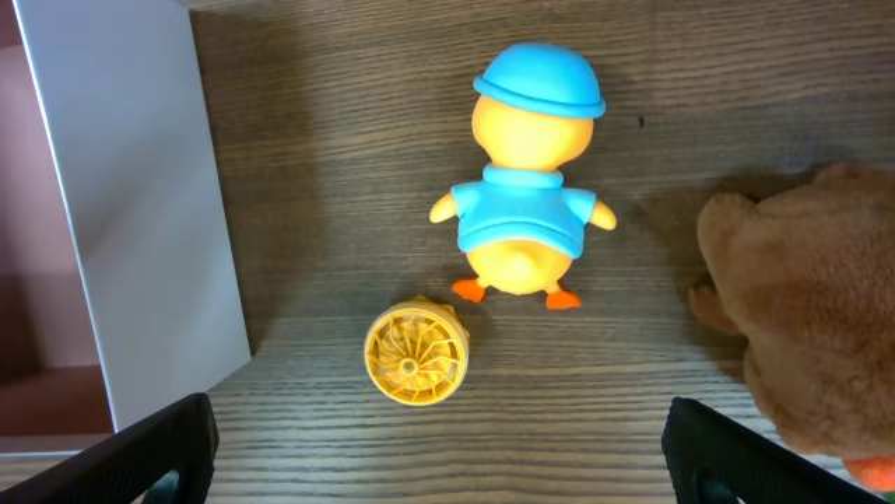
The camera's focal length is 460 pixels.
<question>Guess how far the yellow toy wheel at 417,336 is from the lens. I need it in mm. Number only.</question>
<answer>219</answer>
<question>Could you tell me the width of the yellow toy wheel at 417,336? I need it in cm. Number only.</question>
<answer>5.0</answer>
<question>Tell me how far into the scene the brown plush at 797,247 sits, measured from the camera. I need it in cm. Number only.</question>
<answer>15.3</answer>
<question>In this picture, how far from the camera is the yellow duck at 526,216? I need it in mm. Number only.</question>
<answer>181</answer>
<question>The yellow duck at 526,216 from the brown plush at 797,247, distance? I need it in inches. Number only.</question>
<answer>3.7</answer>
